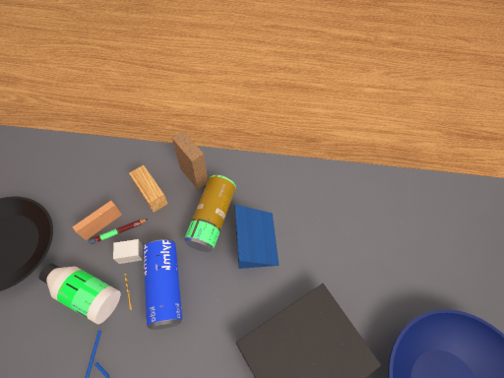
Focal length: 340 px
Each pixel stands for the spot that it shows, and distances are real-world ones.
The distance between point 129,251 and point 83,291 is 9.0 centimetres.
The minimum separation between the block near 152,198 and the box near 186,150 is 5.9 centimetres.
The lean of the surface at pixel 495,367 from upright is 51 deg.
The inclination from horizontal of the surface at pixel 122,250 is 0 deg.
